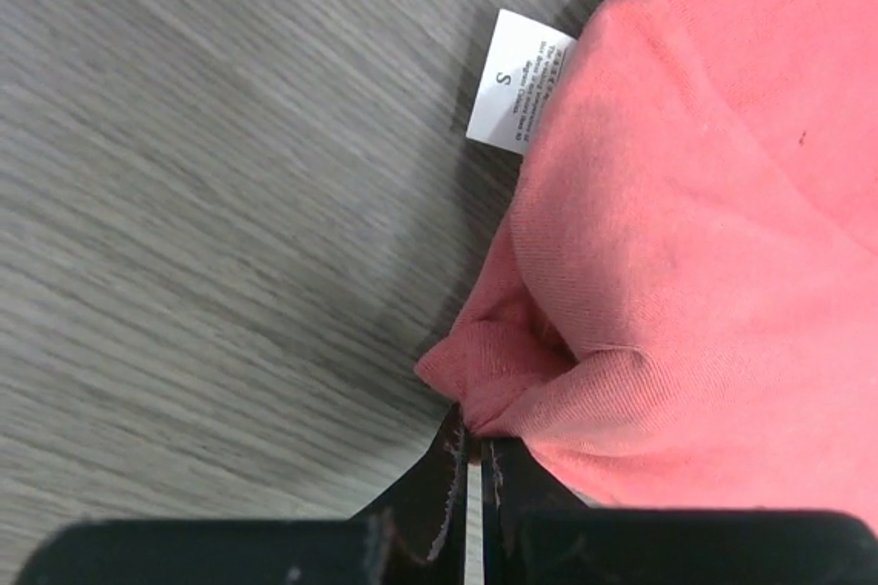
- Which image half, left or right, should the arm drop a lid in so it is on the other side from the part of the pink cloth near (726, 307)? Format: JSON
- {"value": "left"}
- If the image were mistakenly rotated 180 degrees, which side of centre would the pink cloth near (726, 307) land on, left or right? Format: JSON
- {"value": "left"}
